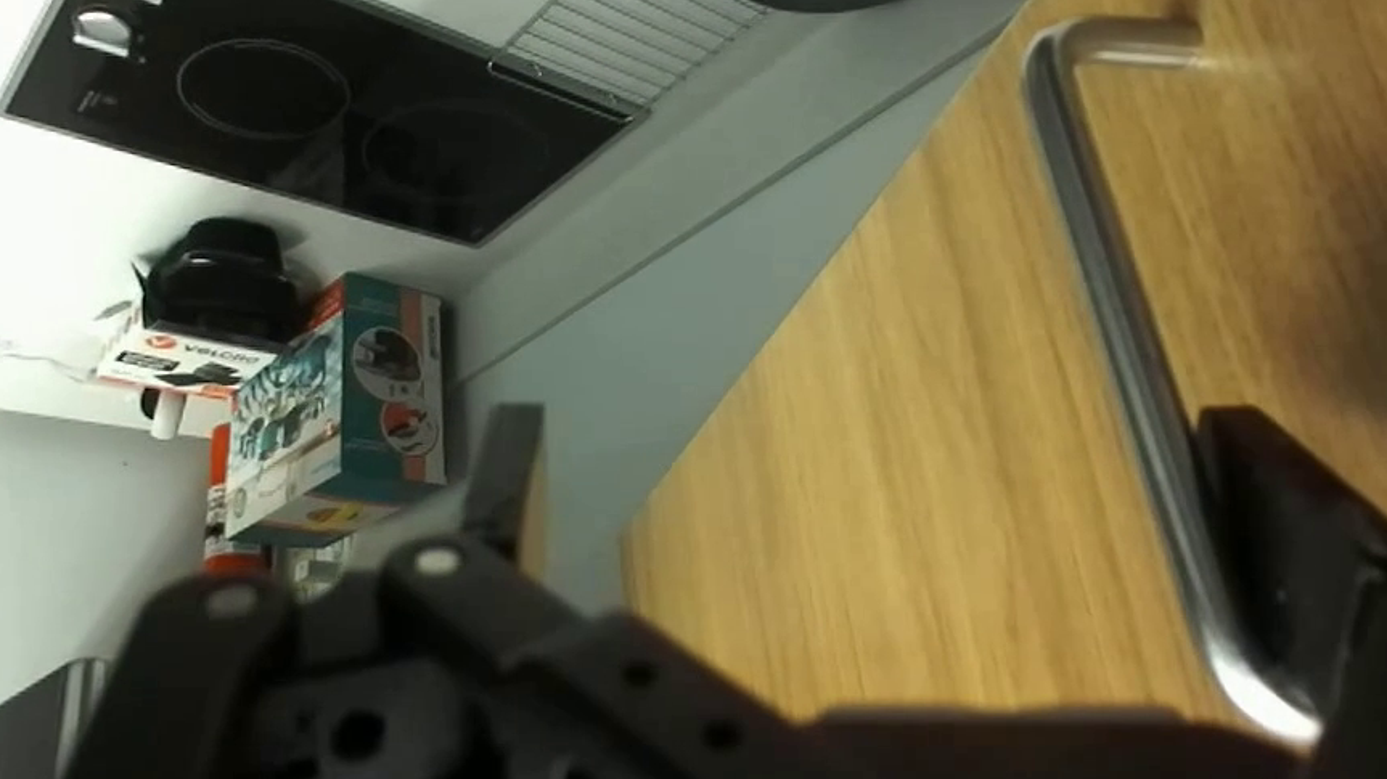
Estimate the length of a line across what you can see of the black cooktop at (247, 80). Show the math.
Actual span ≈ 48.4 cm
Edges: (57, 4), (537, 197)
Span in the image = √((537 - 57)² + (197 - 4)²) = 517 px
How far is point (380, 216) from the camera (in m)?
1.246
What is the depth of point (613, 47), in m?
1.033
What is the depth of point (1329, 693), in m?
0.127
